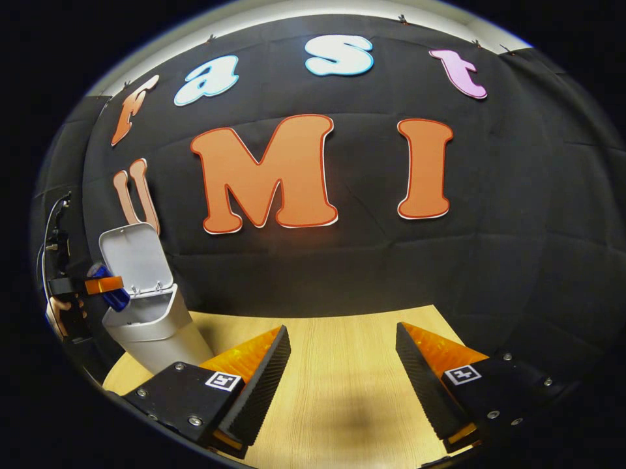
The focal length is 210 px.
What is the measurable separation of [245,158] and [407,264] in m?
0.54

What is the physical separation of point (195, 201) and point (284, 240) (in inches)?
10.69

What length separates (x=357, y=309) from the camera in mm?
599

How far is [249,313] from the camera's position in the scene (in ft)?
1.99

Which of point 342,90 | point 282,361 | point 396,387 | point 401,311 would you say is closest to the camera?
point 282,361

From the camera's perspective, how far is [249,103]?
1.352 ft

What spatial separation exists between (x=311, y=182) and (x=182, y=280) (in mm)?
531

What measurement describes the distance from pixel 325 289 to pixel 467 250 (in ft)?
1.56

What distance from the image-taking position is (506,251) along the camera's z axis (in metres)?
0.50

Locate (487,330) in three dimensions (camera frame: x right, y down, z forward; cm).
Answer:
(72.8, 46.5, 55.7)

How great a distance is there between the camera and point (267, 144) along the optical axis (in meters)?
0.45

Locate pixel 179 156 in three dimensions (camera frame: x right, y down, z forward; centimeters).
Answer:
(-37.0, -24.1, 44.6)

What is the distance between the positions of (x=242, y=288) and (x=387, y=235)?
0.44 m

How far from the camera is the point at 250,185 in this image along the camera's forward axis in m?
0.47

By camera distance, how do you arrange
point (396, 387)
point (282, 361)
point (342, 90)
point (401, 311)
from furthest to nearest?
point (401, 311)
point (342, 90)
point (396, 387)
point (282, 361)

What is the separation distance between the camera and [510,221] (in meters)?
0.49

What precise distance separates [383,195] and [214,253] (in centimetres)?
48.3

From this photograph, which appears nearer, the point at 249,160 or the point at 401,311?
the point at 249,160

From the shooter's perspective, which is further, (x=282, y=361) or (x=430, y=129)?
(x=430, y=129)

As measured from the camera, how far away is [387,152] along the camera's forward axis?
0.45 meters

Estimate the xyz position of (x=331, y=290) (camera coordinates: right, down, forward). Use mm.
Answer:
(51, 182, 575)

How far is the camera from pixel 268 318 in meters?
0.62

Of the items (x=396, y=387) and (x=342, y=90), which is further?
(x=342, y=90)
